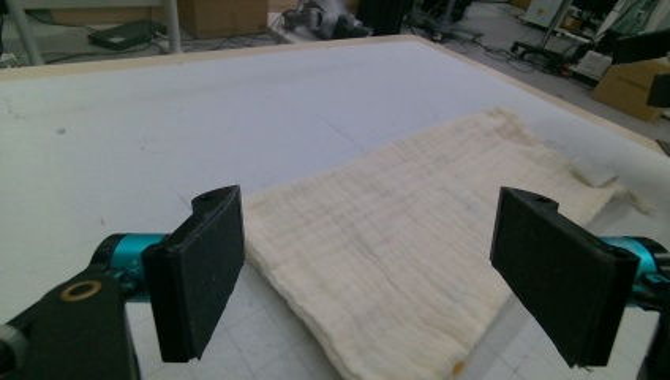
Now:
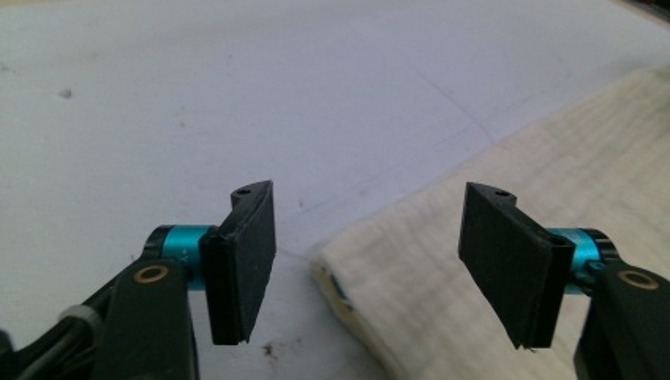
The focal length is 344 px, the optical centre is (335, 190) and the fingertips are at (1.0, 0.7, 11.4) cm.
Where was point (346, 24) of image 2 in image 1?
[268, 87]
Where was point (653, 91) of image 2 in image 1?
[482, 123]
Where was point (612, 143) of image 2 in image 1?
[446, 154]
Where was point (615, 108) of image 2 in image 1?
[452, 133]
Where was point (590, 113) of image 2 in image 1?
[432, 136]
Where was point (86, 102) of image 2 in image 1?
[74, 136]
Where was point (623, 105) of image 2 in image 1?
[459, 132]
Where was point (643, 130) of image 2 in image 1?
[472, 147]
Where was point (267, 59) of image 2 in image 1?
[209, 109]
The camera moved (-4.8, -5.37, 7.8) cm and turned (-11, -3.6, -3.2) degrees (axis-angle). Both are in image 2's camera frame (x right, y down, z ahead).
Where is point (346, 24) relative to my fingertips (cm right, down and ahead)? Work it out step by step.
In image 1: (268, 87)
Lens distortion: small
Without the rotation = (268, 87) rotated by (11, 3.6, 3.2) degrees = (294, 8)
Disparity in x = 294 - 346 = -52 px
Pixels from centre = 294 - 335 = -41 px
Depth = (focal length * move right - pixels from centre * move ahead) / disparity = (344 * (-4.8) - (-41) * 7.8) / (-52) = (-1651.2 - (-319.8)) / (-52) = -1331.4 / (-52) = 25.6 cm
Right of the camera = (x - centre x) * depth / focal length = (346 - 335) * 25.6 / 344 = 0.8 cm
Down from the camera = (y - centre y) * depth / focal length = (24 - 190) * 25.6 / 344 = -12.4 cm
Offset = (right, down, depth) - fingertips = (0.8, -12.4, 25.6) - (1.0, 0.7, 11.4) = (-0.2, -13.1, 14.2) cm
Between the fingers? no
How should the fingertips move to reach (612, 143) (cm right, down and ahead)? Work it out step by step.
In image 1: (446, 154)
Lens distortion: small
Without the rotation = (446, 154) rotated by (11, 3.6, 3.2) degrees = (479, 91)
Disparity in x = 479 - 612 = -133 px
Pixels from centre = 479 - 335 = 144 px
Depth = (focal length * move right - pixels from centre * move ahead) / disparity = (344 * (-4.8) - 144 * 7.8) / (-133) = (-1651.2 - 1123.2) / (-133) = -2774.4 / (-133) = 20.9 cm
Right of the camera: about 17.0 cm
Down from the camera: about -2.9 cm
Offset = (right, down, depth) - fingertips = (17.0, -2.9, 20.9) - (1.0, 0.7, 11.4) = (16.0, -3.6, 9.5) cm
Between the fingers? no
